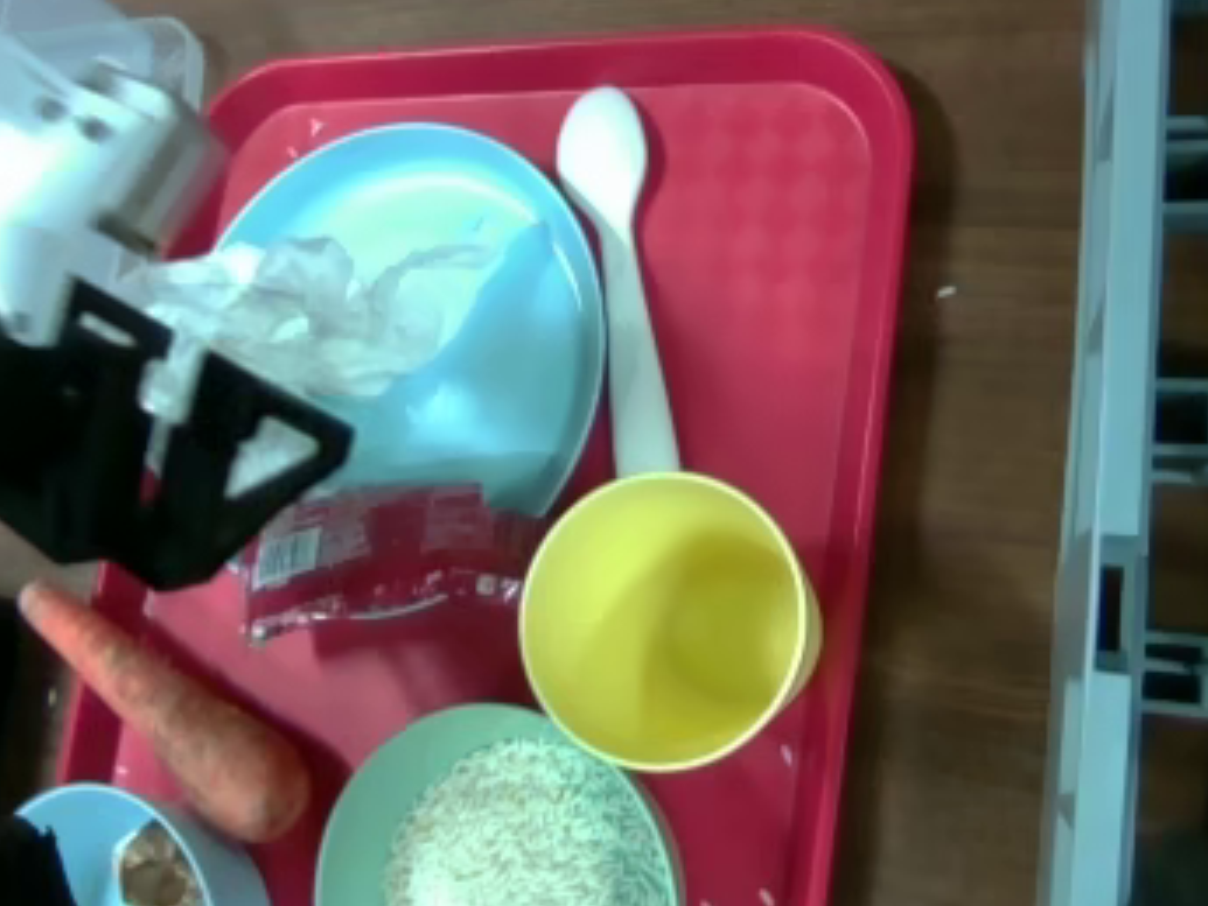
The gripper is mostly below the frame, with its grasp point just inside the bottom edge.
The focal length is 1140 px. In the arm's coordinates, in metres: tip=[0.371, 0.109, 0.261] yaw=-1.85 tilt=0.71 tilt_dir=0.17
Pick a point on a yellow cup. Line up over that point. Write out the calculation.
Yellow cup: pixel (667, 620)
Going straight down, the gripper lands at: (900, 744)
Gap right in the picture: about -0.070 m
Gap up in the picture: about 0.037 m
Picture right, in the arm's axes = (cos(yaw), sin(yaw)) = (cos(-1.85), sin(-1.85)) = (-0.276, -0.961)
Picture up, in the arm's axes = (-sin(yaw), cos(yaw)) = (0.961, -0.276)
Move = gap right * picture right + gap up * picture up = -0.070 * (-0.276, -0.961) + 0.037 * (0.961, -0.276) = (0.055, 0.057) m
Target = tip + move = (0.371, 0.109) + (0.055, 0.057) = (0.426, 0.166) m
Distance to move = sqrt(0.055^2 + 0.057^2) = 0.079 m
Lined up before moving (within 0.02 m)? 0.079 >= 0.02, so no
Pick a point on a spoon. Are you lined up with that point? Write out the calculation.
Spoon: pixel (596, 145)
Going straight down, the gripper lands at: (900, 744)
Gap right in the picture: about -0.095 m
Gap up in the picture: about 0.206 m
Picture right, in the arm's axes = (cos(yaw), sin(yaw)) = (cos(-1.85), sin(-1.85)) = (-0.276, -0.961)
Picture up, in the arm's axes = (-sin(yaw), cos(yaw)) = (0.961, -0.276)
Move = gap right * picture right + gap up * picture up = -0.095 * (-0.276, -0.961) + 0.206 * (0.961, -0.276) = (0.224, 0.034) m
Target = tip + move = (0.371, 0.109) + (0.224, 0.034) = (0.595, 0.143) m
Distance to move = sqrt(0.224^2 + 0.034^2) = 0.227 m
Lined up (within 0.02 m)? 0.227 >= 0.02, so no
